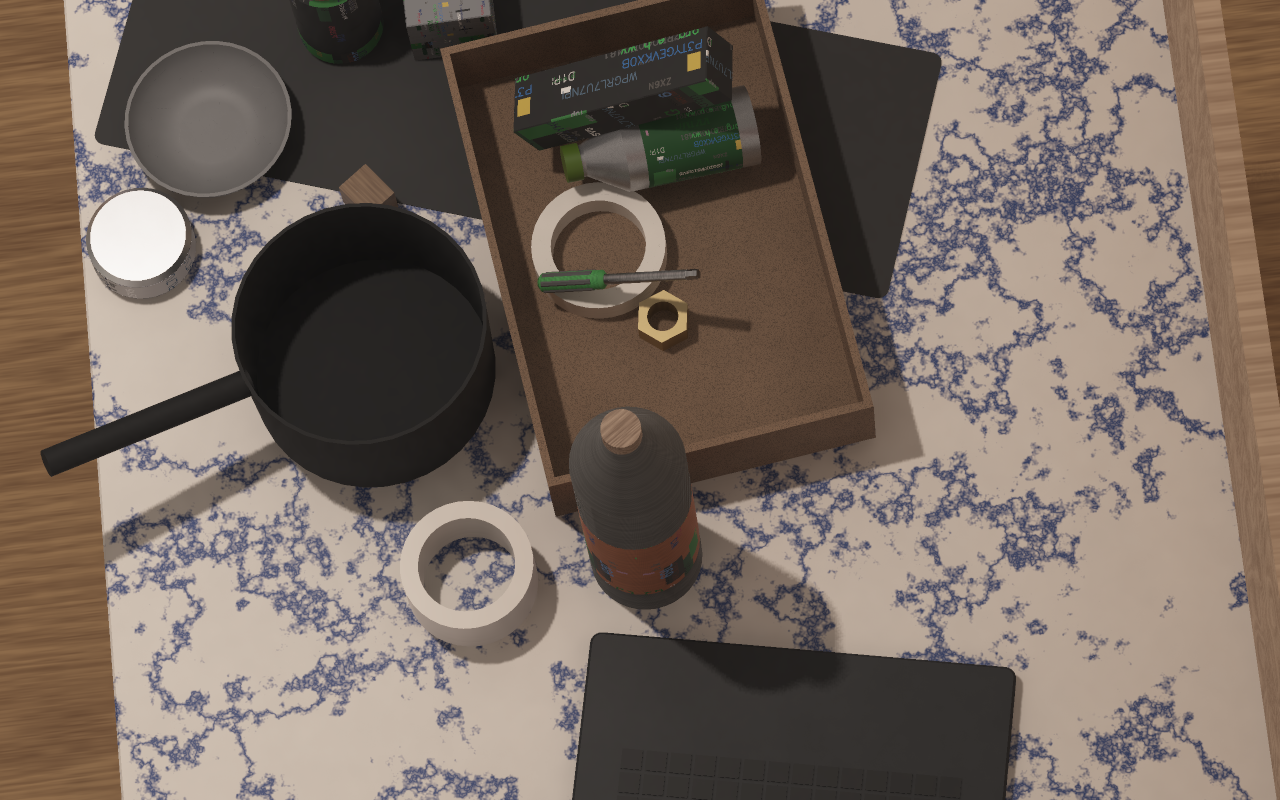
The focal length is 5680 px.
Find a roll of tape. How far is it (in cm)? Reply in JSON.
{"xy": [450, 530], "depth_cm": 444.6}
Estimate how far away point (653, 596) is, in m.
4.413
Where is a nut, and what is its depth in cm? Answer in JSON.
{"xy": [658, 305], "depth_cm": 450.7}
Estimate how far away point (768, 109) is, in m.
4.571
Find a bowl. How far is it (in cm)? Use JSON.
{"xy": [208, 119], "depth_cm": 459.7}
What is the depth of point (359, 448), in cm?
439.1
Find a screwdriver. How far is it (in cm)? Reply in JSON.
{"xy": [605, 279], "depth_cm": 446.9}
